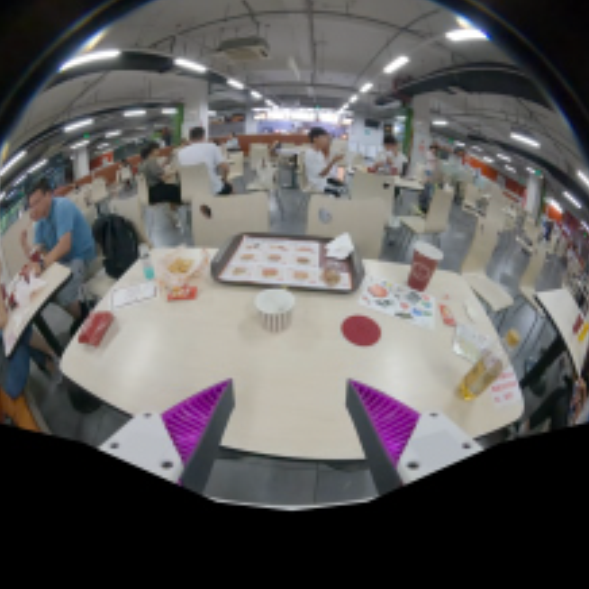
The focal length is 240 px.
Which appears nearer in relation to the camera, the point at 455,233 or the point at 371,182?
the point at 371,182

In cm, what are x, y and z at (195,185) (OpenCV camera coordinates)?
(-99.3, -110.6, 205.1)

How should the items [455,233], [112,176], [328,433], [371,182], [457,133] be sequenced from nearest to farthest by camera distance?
[328,433] → [371,182] → [455,233] → [112,176] → [457,133]

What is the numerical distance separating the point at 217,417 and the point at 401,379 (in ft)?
1.331

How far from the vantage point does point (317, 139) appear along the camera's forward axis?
86.66 inches

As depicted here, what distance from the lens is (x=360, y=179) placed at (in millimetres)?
1670

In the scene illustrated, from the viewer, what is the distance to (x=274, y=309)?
47.4cm

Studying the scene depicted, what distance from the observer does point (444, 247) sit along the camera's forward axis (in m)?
2.778

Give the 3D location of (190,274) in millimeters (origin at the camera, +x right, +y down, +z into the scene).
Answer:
(-289, -57, 611)

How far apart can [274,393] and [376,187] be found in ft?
5.774

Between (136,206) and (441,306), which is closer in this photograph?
(441,306)

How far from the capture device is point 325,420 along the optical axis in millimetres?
348

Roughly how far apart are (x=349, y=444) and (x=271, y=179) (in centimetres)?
292.7

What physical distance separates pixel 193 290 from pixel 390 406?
58.7 cm

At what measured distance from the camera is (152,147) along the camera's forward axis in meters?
1.921

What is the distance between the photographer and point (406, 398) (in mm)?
373

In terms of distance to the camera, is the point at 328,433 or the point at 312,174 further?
the point at 312,174

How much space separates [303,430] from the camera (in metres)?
0.332

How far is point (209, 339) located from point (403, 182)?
7.561 ft

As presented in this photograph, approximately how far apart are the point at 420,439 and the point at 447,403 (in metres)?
0.407

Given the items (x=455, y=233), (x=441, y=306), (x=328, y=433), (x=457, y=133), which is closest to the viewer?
(x=328, y=433)

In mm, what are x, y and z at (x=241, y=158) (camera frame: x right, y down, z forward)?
(-839, -2184, 3258)

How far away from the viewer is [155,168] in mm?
2059
